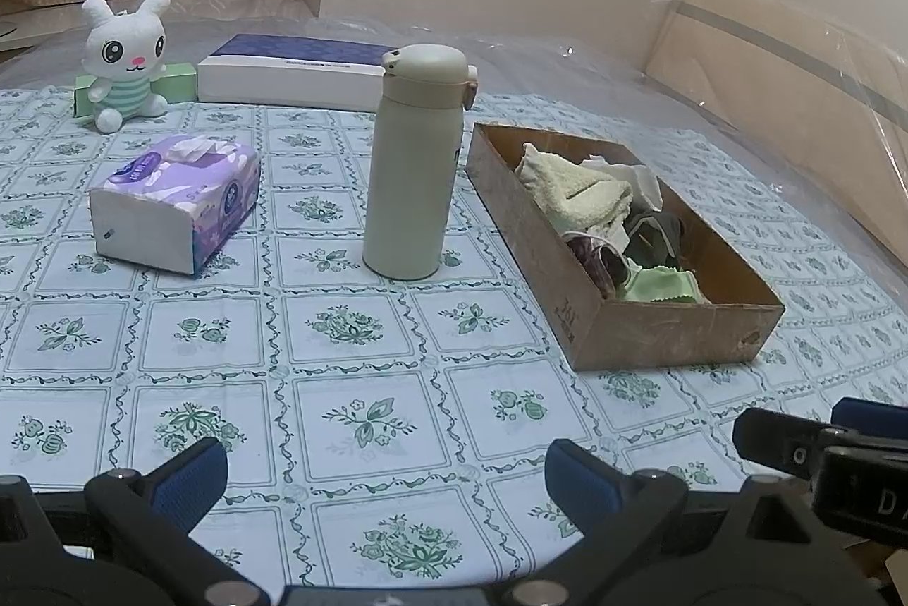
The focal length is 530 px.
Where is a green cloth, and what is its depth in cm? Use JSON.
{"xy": [662, 287], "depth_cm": 37.3}
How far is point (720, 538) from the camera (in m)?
0.061
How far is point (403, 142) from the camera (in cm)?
36.7
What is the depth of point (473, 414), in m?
0.328
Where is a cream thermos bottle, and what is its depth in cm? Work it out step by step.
Location: (412, 161)
Endpoints: (370, 157), (457, 167)
Size in pixels = √((457 − 370)² + (167 − 157)²) = 88 px
Actual size ≈ 6.6 cm
Depth = focal length × actual size / size in pixels = 530 × 6.6 / 88 = 39.8 cm
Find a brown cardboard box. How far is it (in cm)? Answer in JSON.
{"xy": [669, 332], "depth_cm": 36.1}
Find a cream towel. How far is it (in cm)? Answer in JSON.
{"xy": [577, 194], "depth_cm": 49.7}
